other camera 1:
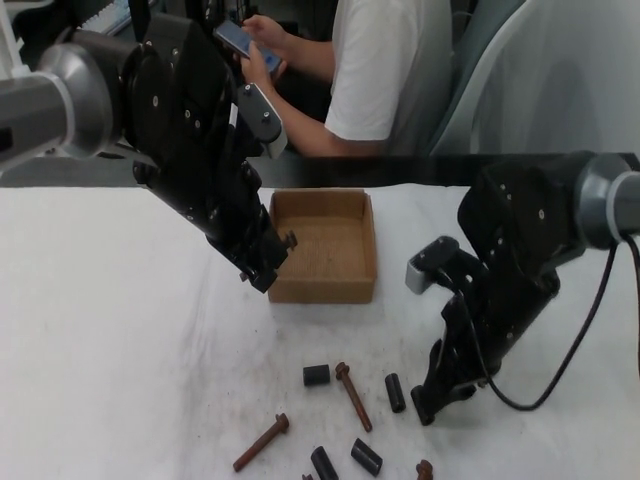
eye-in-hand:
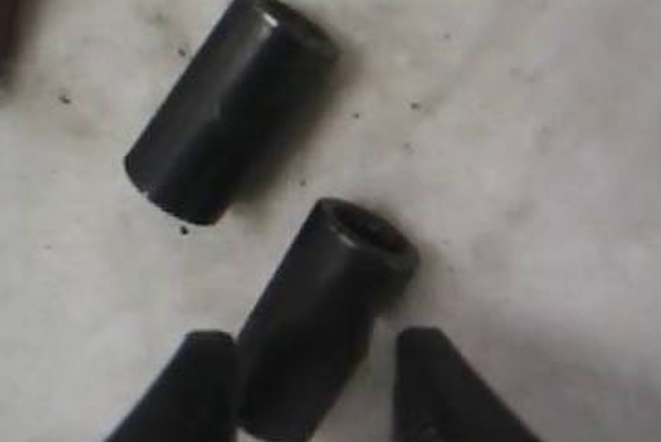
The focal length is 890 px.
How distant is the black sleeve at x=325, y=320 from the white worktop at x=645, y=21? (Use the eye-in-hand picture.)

6 cm

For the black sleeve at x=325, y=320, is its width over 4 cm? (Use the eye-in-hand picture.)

no

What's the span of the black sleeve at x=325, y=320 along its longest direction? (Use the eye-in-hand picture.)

4 cm

